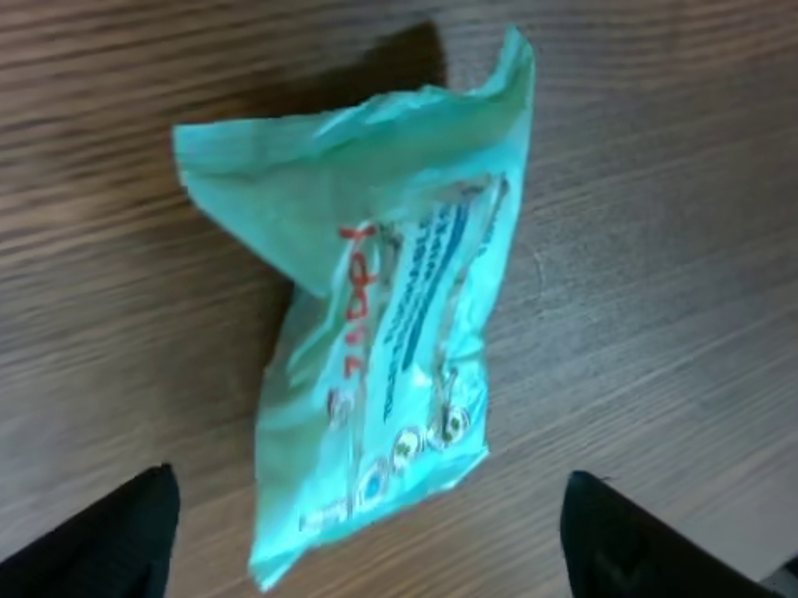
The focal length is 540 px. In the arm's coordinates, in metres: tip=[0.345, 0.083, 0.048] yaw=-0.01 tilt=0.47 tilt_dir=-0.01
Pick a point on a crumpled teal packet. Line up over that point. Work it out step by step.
Crumpled teal packet: at (374, 333)
Going straight down, the gripper lands at: (325, 430)
Error right in the picture ≈ 0.009 m
Error up in the picture ≈ 0.022 m
Picture right, in the arm's axes = (cos(yaw), sin(yaw)) = (cos(-0.01), sin(-0.01)) = (1.000, -0.010)
Picture up, in the arm's axes = (-sin(yaw), cos(yaw)) = (0.010, 1.000)
Move = error right × picture right + error up × picture up = 0.009 × (1.000, -0.010) + 0.022 × (0.010, 1.000) = (0.009, 0.022) m
Target = tip + move = (0.345, 0.083) + (0.009, 0.022) = (0.354, 0.105) m
Length of the move = √(0.009² + 0.022²) = 0.024 m
Lined up before moving (within 0.02 m)? 0.024 ≥ 0.02, so no
